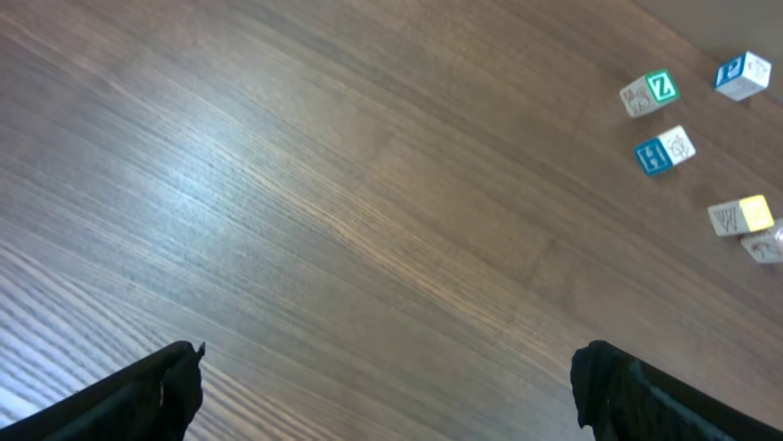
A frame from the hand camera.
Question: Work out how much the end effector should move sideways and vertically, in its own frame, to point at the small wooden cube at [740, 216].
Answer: right 318 mm and down 82 mm

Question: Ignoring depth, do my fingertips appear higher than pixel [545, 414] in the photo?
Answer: yes

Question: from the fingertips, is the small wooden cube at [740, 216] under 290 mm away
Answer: no

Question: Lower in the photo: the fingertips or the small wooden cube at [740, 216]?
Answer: the fingertips

